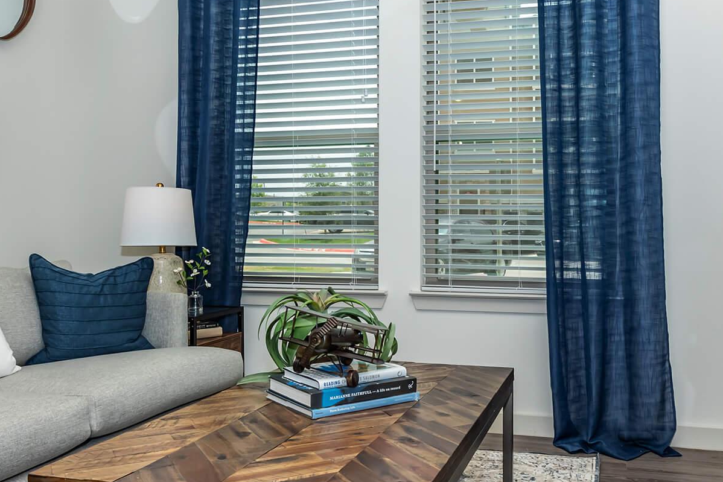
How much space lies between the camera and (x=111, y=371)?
274 centimetres

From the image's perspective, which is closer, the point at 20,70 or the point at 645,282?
the point at 645,282

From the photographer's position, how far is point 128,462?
1.42 metres

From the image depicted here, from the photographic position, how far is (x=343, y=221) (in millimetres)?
3771

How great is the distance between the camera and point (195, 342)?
344 centimetres

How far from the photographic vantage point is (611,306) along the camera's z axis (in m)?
3.24

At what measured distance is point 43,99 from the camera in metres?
4.00

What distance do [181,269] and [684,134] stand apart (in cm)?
224

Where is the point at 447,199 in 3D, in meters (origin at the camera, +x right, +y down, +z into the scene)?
(0.39, -0.19, 3.63)

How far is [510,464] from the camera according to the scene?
2.35 m

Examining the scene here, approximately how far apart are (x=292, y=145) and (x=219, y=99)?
0.40 meters

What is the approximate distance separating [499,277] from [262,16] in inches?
67.4

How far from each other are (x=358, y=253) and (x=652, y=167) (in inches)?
53.3

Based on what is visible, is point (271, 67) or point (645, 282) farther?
point (271, 67)

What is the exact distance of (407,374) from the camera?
200 centimetres

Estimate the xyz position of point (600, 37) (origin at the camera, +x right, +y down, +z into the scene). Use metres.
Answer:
(0.97, -0.82, 3.27)

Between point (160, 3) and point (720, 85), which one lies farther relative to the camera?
point (160, 3)

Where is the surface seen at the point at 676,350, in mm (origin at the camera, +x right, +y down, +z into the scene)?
(1349, 473, 3349)

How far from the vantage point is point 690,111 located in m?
3.33

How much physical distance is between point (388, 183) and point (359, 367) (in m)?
1.81

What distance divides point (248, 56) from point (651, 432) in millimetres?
2440
